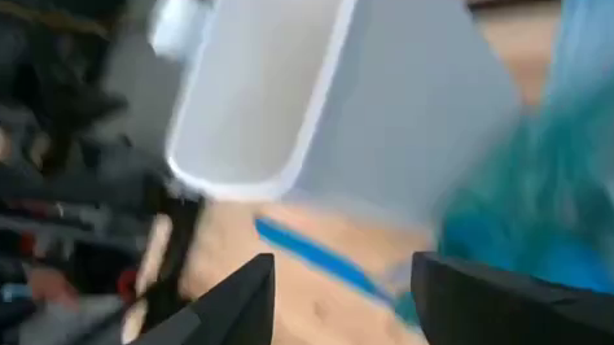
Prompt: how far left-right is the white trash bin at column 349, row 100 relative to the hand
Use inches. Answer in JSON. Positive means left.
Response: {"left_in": -0.7}

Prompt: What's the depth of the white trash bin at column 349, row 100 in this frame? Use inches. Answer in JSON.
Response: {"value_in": 9.9}

